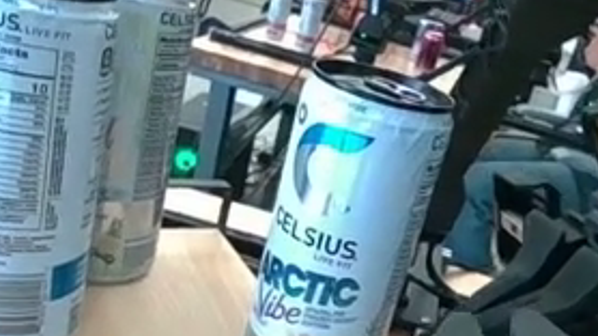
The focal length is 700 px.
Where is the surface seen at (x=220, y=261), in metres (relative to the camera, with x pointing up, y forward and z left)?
(-0.058, 0.438, 0.046)

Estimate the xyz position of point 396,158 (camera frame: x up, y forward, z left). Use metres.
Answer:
(0.003, 0.237, -0.034)

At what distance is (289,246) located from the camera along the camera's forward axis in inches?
10.16

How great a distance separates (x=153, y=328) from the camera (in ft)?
1.17

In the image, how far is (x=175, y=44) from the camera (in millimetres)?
350

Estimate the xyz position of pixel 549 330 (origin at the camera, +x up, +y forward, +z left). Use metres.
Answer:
(-0.022, 0.090, -0.034)

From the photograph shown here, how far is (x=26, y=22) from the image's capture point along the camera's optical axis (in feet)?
0.84

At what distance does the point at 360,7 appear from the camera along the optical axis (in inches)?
84.91

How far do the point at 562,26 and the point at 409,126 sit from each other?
1.022 ft

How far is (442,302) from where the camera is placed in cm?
69.8

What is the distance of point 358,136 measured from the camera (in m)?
0.24

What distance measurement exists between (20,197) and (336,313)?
12.3cm

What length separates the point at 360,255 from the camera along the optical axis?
9.85 inches

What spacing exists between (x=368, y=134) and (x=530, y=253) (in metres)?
0.10

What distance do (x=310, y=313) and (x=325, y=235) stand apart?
0.106 feet

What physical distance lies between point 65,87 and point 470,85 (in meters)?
0.36

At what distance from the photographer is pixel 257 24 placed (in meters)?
2.18
